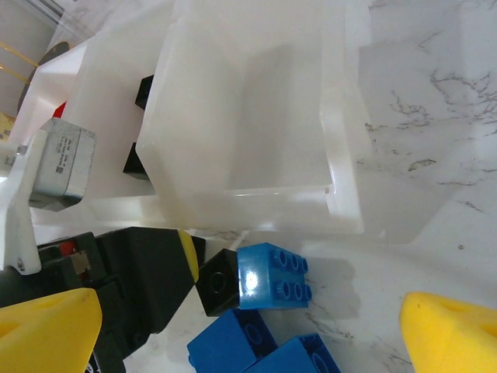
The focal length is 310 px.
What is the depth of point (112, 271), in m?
0.15
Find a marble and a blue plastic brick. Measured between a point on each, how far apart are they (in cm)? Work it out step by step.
Marble: at (427, 183), depth: about 17.2 cm
Blue plastic brick: at (272, 272), depth: about 15.6 cm
Difference in the image plane: about 10.1 cm
Depth difference = 17.2 - 15.6 = 1.6 cm
Total distance = sqrt(difference in the image plane^2 + depth difference^2) = sqrt(10.1^2 + 1.6^2) = 10.2 cm
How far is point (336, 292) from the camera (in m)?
0.18
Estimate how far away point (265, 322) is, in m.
0.20
